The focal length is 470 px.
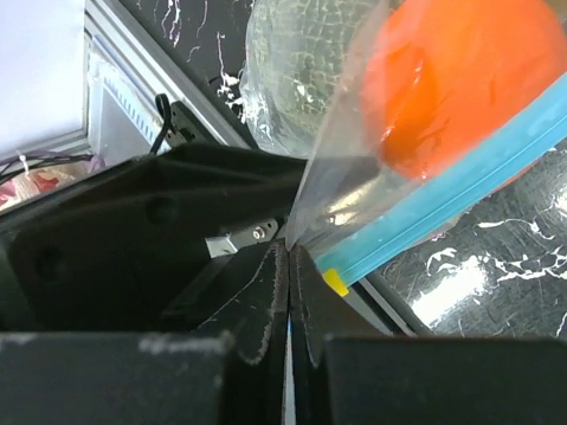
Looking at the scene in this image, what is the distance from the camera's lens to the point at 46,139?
0.775 meters

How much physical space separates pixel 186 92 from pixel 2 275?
44.9 centimetres

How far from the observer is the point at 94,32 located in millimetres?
626

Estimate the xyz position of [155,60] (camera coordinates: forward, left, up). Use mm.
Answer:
(545, 152, 180)

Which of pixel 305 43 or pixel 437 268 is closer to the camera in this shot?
pixel 305 43

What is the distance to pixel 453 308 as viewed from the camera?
38.6cm

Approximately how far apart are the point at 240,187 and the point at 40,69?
2.071 ft

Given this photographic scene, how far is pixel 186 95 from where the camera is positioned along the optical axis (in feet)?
1.732

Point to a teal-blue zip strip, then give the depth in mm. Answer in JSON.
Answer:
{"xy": [526, 131], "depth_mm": 116}

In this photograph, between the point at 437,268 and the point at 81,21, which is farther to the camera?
the point at 81,21

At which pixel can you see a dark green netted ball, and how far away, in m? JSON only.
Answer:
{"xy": [314, 7], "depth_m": 0.172}

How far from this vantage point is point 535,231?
12.08 inches

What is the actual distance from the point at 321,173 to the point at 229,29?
0.329 metres

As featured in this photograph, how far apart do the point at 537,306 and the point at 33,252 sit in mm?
331

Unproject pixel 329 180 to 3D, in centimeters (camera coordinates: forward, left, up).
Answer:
(15.7, -1.6, 1.1)

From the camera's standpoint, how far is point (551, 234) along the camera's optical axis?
300mm

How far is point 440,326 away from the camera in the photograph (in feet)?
1.330

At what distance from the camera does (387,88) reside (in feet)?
0.512

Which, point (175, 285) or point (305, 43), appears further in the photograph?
point (305, 43)
